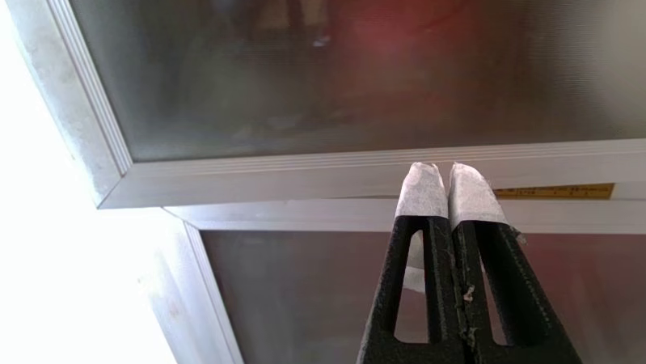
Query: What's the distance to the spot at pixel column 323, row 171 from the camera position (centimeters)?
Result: 44.5
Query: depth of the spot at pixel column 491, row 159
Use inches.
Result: 15.8
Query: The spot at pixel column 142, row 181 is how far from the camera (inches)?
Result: 18.4
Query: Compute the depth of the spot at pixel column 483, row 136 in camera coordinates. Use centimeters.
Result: 41.1
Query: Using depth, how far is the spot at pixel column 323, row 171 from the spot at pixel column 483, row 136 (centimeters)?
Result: 13.5
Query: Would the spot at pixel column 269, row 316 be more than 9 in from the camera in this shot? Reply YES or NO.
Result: YES
